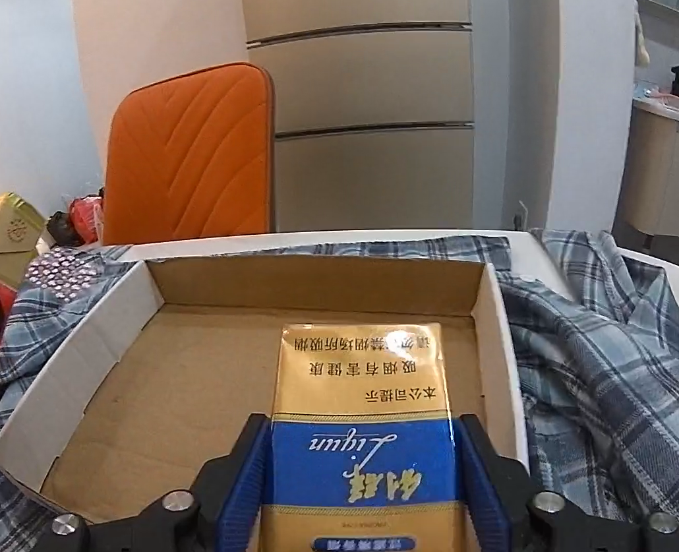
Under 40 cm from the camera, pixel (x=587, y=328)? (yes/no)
yes
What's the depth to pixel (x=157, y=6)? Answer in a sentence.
The distance from the camera to pixel (x=157, y=6) is 118.6 cm.
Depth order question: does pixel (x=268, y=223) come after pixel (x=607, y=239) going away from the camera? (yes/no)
yes
